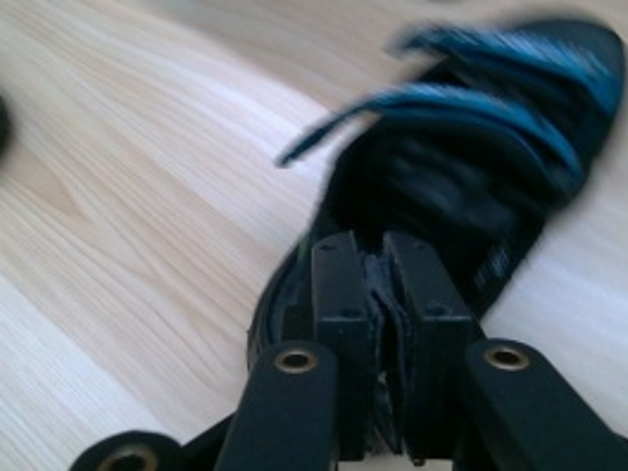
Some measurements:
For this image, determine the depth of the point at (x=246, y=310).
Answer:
Approximately 20.3 centimetres.
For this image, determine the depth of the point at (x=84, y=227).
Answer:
Approximately 22.3 centimetres.
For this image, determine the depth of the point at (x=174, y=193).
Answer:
Approximately 22.6 centimetres.
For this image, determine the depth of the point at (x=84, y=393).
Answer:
Approximately 19.5 centimetres.
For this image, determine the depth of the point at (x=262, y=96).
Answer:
Approximately 24.4 centimetres.
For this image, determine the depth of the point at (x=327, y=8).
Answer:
Approximately 26.2 centimetres.
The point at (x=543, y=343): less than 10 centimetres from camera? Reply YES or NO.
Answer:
NO.
